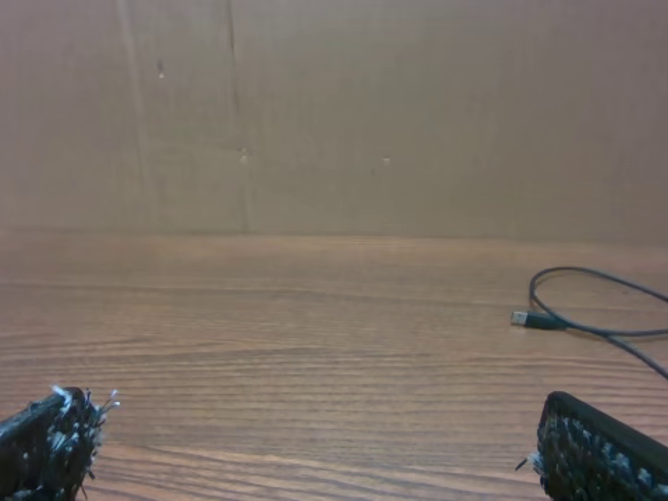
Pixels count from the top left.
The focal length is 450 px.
camera-to-pixel [540, 189] minus camera-to-pixel [210, 475] (cm)? Leave out the unit.
Answer: 29.8
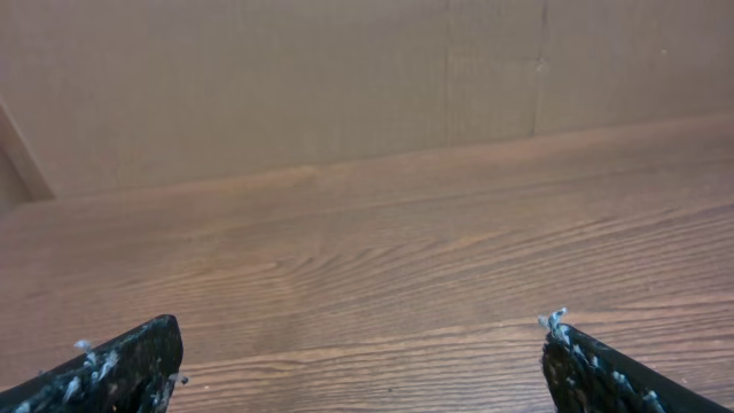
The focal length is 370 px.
camera-to-pixel [2, 215] minus camera-to-pixel [459, 241] (cm)? Leave out the unit.
Answer: 20.1
